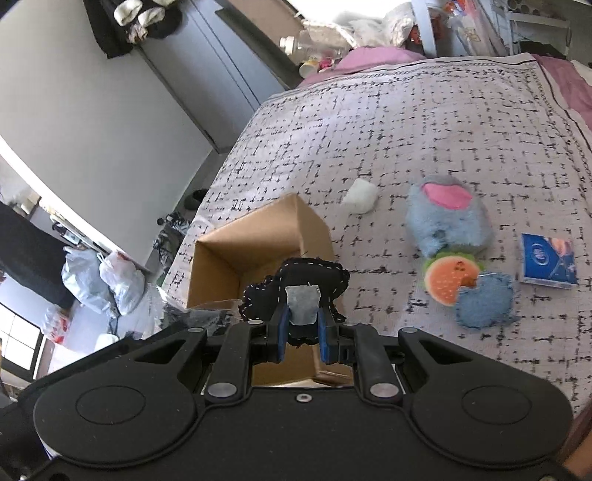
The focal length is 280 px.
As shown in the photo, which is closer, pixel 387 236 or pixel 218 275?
pixel 387 236

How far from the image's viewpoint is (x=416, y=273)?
280mm

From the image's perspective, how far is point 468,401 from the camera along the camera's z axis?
46 millimetres

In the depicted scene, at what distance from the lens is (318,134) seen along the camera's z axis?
51.8 cm

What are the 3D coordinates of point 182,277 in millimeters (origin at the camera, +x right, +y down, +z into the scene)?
(-214, 60, 456)

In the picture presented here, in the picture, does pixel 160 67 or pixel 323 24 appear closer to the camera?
pixel 323 24

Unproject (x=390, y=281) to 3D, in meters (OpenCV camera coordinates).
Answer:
(0.095, 0.041, 0.289)

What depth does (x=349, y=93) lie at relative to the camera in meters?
0.552

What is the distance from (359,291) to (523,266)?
18.3 centimetres

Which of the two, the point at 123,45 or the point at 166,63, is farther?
the point at 166,63

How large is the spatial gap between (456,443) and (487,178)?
0.349 meters

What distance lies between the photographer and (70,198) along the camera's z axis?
92.7 cm

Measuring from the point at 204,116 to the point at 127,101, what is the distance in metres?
0.516

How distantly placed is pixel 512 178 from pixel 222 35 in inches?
53.14

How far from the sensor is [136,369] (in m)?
0.056

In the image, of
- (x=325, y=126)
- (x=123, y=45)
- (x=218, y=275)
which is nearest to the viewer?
(x=218, y=275)

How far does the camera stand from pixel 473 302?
0.200 metres

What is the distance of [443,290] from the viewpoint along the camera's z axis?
0.228m

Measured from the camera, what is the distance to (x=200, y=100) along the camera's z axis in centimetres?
140.9

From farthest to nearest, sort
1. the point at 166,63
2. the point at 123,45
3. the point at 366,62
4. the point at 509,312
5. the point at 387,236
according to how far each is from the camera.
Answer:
the point at 166,63
the point at 123,45
the point at 366,62
the point at 387,236
the point at 509,312

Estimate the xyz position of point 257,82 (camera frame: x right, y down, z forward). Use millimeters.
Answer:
(-238, -830, 1235)

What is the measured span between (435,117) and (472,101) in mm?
84

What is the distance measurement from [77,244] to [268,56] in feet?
4.622
